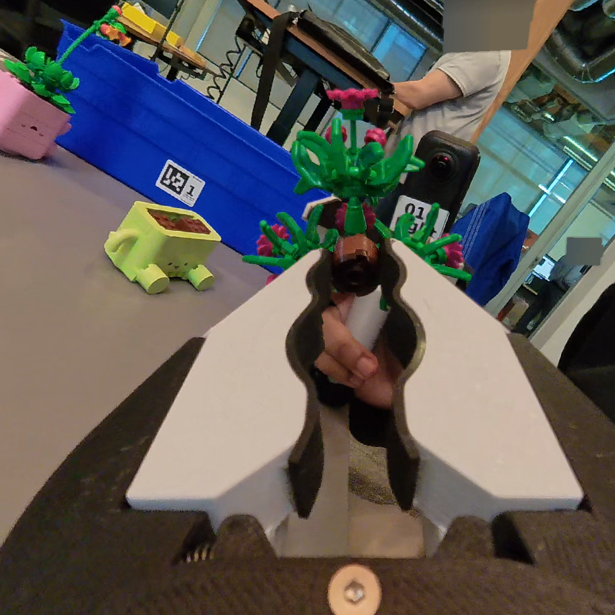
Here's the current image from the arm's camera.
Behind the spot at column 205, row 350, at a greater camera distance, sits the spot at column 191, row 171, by 351 millimeters.
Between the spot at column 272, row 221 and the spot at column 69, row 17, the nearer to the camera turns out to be the spot at column 272, row 221.
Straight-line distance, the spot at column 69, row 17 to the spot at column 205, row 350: 2516 millimeters.
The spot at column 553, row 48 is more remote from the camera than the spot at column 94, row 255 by 3037 millimeters.
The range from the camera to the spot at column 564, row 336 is 2785 millimeters.
